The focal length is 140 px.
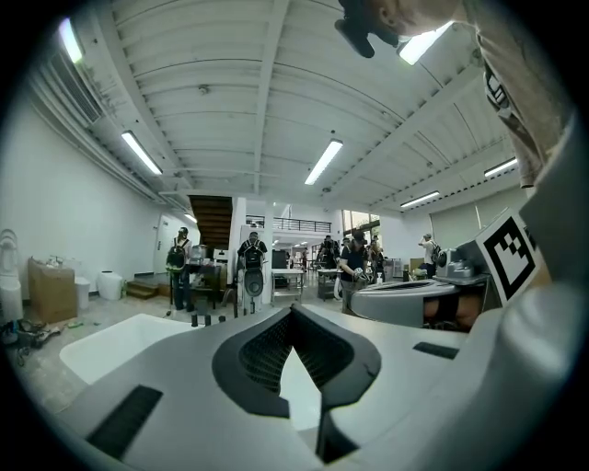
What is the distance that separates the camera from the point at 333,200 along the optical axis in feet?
13.30

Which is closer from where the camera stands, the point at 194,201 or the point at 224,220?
the point at 194,201

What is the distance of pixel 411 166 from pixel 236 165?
12.097ft

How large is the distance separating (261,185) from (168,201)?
9.677ft

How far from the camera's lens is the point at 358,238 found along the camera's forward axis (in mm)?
1999

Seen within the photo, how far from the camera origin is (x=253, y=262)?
7.338ft

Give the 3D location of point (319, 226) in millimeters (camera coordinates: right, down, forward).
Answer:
(942, -356, 5162)

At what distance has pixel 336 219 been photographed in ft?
17.41

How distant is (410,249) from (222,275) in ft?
20.86

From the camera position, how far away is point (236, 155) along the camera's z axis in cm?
224.5

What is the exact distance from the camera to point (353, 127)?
1628 mm

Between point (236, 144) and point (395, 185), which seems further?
point (395, 185)

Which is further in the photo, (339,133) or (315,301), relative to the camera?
(315,301)

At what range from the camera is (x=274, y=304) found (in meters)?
2.96

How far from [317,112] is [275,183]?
79.91 inches

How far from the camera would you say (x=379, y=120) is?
4.681ft

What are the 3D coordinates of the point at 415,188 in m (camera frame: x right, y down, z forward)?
(3.217, -1.286, 2.912)
